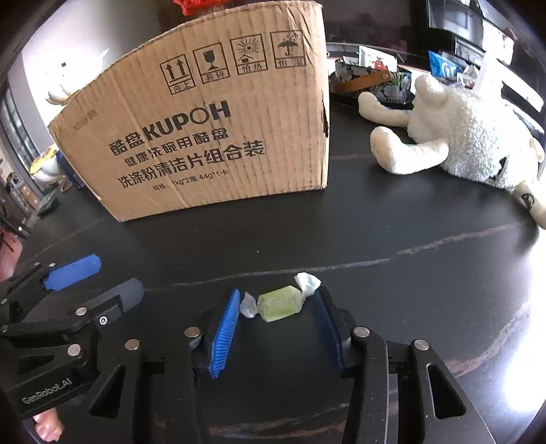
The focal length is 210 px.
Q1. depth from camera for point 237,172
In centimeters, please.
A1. 15.7 centimeters

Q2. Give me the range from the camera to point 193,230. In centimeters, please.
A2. 17.6 centimeters

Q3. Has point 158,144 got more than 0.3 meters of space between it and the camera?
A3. Nope

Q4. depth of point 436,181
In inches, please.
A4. 6.7 inches

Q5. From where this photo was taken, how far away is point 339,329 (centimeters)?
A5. 7.8 centimeters

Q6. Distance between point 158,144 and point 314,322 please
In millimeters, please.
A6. 162 millimeters

